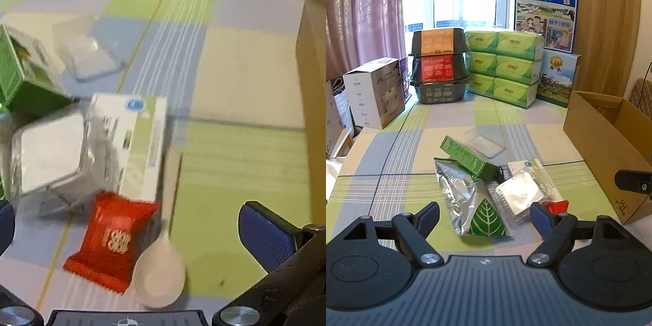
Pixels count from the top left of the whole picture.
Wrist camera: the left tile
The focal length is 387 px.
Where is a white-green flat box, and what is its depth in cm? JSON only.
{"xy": [136, 133], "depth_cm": 31.9}
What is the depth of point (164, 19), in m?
0.497
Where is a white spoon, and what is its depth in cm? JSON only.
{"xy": [159, 272], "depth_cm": 24.6}
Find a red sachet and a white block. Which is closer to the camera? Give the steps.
Red sachet: pixel (113, 239), depth ≈ 24.3 cm
White block: pixel (51, 154), depth ≈ 27.1 cm
Depths: 24.3 < 27.1
Closer to the camera: red sachet
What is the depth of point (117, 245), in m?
0.241
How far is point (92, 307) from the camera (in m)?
0.231
